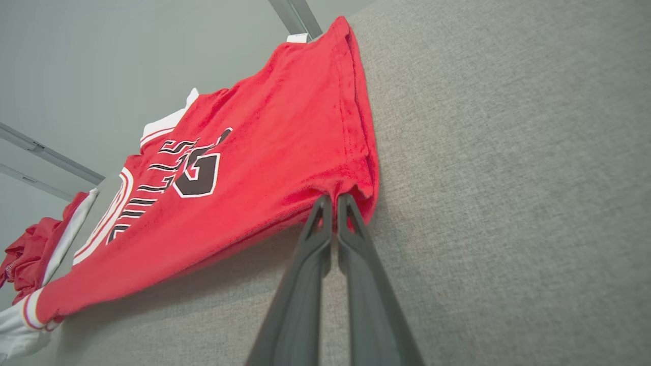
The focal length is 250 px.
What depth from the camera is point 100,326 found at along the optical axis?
0.780 feet

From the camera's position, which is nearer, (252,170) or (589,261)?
(589,261)

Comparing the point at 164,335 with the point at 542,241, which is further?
the point at 164,335

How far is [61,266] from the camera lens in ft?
1.253

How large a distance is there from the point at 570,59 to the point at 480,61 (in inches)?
1.92

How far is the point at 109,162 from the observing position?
94.8 centimetres

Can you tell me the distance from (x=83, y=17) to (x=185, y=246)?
75.7cm

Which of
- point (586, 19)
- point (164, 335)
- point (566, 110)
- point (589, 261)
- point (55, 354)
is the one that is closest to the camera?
point (589, 261)

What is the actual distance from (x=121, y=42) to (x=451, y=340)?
0.893 m

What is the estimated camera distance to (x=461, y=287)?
4.44 inches

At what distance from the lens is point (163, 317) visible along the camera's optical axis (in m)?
0.196

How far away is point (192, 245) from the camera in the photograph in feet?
0.641

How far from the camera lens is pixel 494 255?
112mm

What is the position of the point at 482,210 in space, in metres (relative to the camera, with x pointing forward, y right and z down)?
(0.123, 0.078, 0.014)

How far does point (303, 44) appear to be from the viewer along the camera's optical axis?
31.0cm

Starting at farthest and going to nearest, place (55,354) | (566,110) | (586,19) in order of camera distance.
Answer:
(55,354), (586,19), (566,110)

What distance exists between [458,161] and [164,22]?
0.762 meters

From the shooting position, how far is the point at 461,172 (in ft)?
0.449

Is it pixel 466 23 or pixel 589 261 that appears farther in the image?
pixel 466 23

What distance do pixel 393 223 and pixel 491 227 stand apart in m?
0.047

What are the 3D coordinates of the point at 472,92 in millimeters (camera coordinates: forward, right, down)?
(159, 94, -58)

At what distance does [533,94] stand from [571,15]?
7.6cm

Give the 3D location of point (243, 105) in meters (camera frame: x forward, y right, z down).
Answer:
(0.297, -0.098, -0.091)
